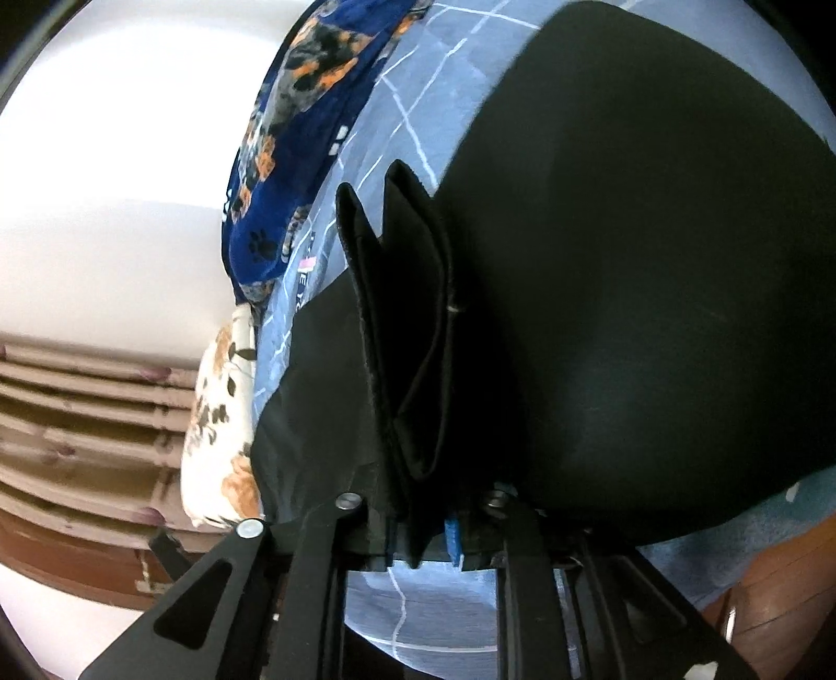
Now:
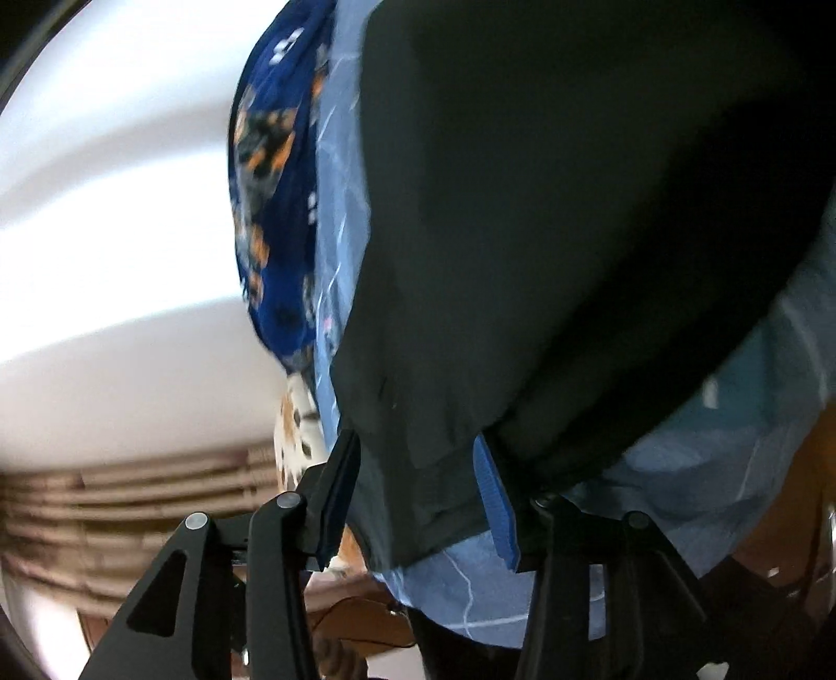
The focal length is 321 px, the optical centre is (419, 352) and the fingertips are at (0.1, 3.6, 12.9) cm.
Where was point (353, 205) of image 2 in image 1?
[397, 152]
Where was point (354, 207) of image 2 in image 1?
[397, 154]
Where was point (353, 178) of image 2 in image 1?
[413, 126]
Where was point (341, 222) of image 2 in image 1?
[373, 164]
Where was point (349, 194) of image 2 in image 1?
[396, 139]
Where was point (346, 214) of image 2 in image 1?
[382, 157]
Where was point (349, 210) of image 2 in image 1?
[388, 154]
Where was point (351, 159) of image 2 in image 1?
[418, 106]
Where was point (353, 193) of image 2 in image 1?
[403, 140]
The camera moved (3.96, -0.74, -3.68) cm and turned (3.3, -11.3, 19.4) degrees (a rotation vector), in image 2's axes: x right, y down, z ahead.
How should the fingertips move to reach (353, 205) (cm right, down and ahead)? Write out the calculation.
In image 1: (397, 152)
Lens distortion: too large to triangulate
Depth by eye ≈ 26.1 cm
Right of the camera ≈ -5.9 cm
Down from the camera ≈ -13.1 cm
Offset = (right, down, depth) - fingertips = (-5.9, -13.1, 26.1) - (0.1, 3.6, 12.9) = (-6.0, -16.7, 13.2) cm
Between the fingers? no
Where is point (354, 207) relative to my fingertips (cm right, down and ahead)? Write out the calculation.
In image 1: (397, 154)
Lens distortion: too large to triangulate
Depth by eye ≈ 25.9 cm
Right of the camera ≈ -5.7 cm
Down from the camera ≈ -12.7 cm
Offset = (right, down, depth) - fingertips = (-5.7, -12.7, 25.9) - (0.1, 3.6, 12.9) = (-5.8, -16.3, 13.0) cm
Between the fingers? no
